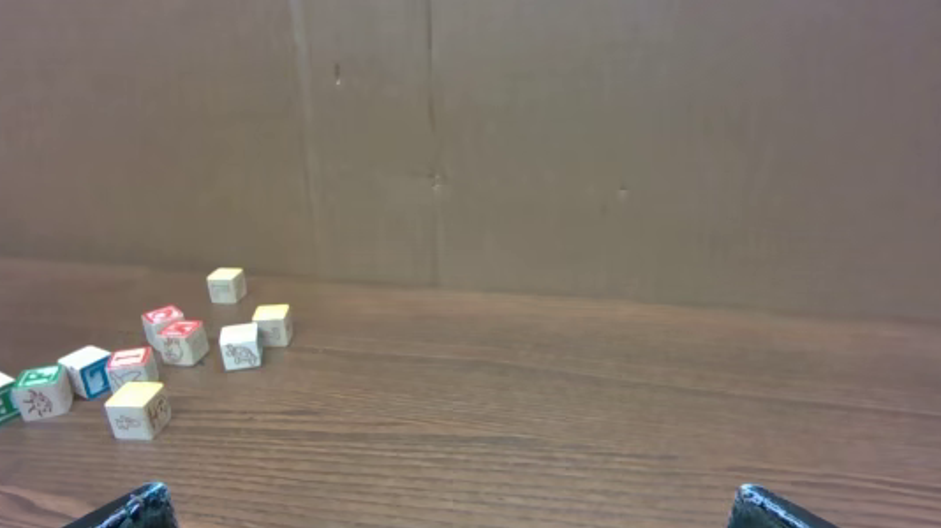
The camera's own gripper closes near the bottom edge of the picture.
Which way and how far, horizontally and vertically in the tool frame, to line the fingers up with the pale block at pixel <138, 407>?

You'd move 21.9 centimeters left and 15.9 centimeters down.

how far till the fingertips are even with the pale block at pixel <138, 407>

Close to 26.1 centimeters.

